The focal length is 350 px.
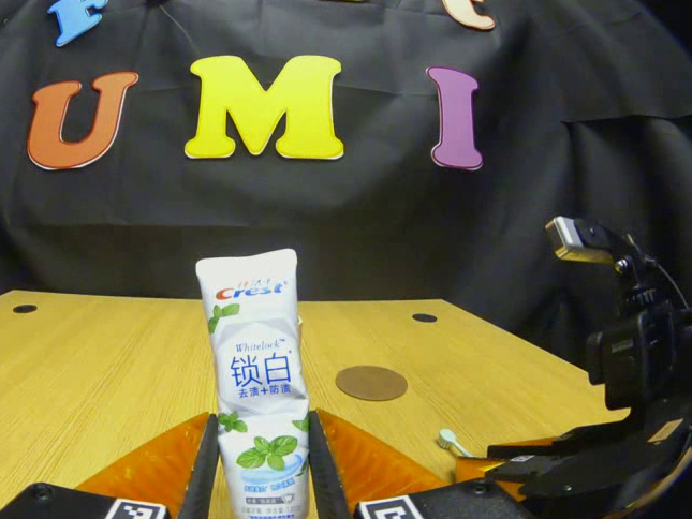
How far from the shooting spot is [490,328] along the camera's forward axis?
70.3cm

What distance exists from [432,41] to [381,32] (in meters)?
0.15

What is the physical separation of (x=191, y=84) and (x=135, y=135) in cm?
18.6

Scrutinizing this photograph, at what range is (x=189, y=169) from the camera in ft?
2.13

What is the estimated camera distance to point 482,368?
1.607 feet

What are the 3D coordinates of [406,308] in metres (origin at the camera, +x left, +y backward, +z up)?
(-0.143, -0.789, -0.126)

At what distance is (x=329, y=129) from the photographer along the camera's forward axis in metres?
0.70

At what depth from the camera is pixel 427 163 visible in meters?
0.75

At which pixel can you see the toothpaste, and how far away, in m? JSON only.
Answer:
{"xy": [255, 387], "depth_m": 0.115}

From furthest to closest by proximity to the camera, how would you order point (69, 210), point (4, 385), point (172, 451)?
point (69, 210)
point (4, 385)
point (172, 451)

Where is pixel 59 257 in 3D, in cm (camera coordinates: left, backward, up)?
(63.1, -57.0, 1.4)

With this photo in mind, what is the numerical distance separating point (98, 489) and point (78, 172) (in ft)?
2.58

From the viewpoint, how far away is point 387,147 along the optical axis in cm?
72.9

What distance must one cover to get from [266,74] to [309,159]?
25.0 centimetres

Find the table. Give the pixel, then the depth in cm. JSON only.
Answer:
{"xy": [11, 387], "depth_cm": 21.7}

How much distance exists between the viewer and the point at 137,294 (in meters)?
0.65

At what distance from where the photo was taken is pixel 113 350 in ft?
1.28

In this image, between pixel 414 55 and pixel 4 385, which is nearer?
pixel 4 385
